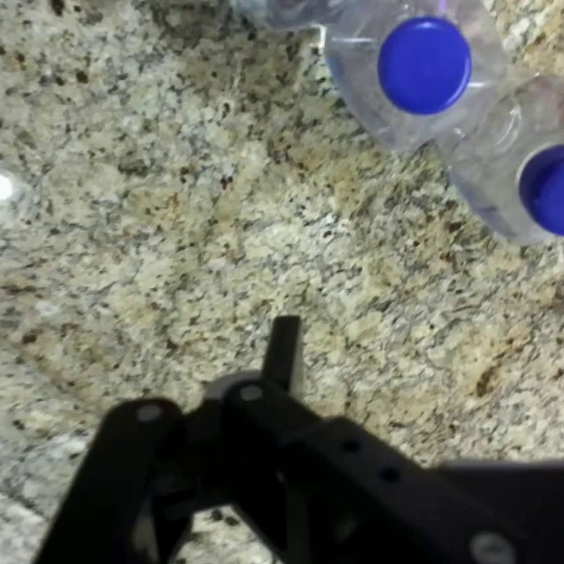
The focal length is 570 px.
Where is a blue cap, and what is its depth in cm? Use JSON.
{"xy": [425, 61], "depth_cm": 17.9}
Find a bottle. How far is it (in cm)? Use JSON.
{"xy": [533, 161], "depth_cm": 20.3}
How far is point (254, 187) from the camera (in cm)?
38.3
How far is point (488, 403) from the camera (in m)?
0.445
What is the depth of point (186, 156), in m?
0.376
